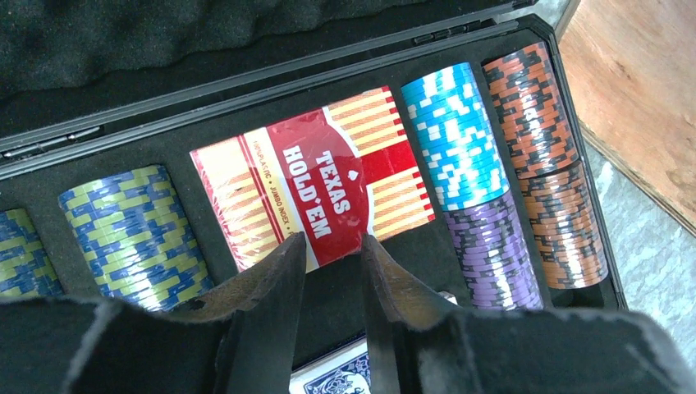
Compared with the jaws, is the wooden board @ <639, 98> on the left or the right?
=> Right.
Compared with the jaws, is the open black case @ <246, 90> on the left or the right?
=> Left.
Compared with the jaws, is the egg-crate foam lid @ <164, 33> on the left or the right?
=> Left.
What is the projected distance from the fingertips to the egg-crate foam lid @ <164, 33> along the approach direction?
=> 5.9 cm.
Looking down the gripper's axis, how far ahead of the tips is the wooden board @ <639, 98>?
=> 16.4 cm.
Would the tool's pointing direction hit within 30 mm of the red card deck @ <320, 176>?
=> Yes.
